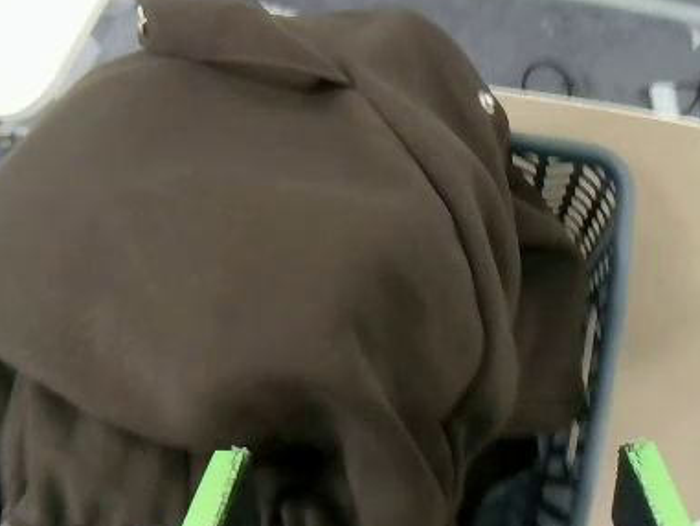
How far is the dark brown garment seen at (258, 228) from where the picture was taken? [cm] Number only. 19
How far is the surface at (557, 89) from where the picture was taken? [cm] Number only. 145
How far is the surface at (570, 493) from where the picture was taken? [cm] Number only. 27
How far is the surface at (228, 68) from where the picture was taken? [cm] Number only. 26
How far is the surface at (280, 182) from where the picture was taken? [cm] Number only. 21
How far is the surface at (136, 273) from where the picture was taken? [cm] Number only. 19
